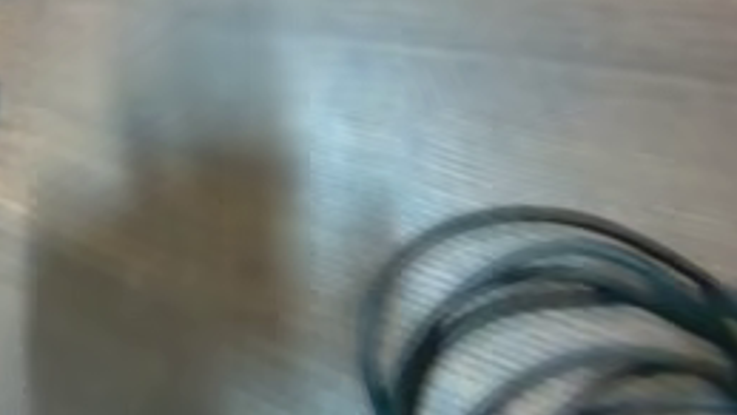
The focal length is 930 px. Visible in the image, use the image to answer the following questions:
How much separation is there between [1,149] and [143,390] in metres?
0.14

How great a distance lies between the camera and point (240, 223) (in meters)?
0.30

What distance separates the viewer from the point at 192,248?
306 mm

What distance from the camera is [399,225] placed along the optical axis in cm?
27.7

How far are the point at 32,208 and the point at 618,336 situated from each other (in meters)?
0.22

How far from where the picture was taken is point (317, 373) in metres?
0.27

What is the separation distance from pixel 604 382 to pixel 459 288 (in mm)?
46

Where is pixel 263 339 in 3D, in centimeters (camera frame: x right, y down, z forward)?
(-3.3, 4.1, 28.1)

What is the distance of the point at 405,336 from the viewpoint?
263 millimetres

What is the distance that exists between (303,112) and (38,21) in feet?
0.50

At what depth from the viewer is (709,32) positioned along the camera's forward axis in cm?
26.1

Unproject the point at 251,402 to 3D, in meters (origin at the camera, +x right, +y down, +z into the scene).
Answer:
(-0.036, 0.059, 0.276)

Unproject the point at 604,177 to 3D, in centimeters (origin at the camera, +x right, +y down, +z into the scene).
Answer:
(6.0, -0.7, 25.8)

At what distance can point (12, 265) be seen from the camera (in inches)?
13.38

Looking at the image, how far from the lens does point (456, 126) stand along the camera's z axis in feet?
0.93

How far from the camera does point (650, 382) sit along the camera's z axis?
0.23 meters
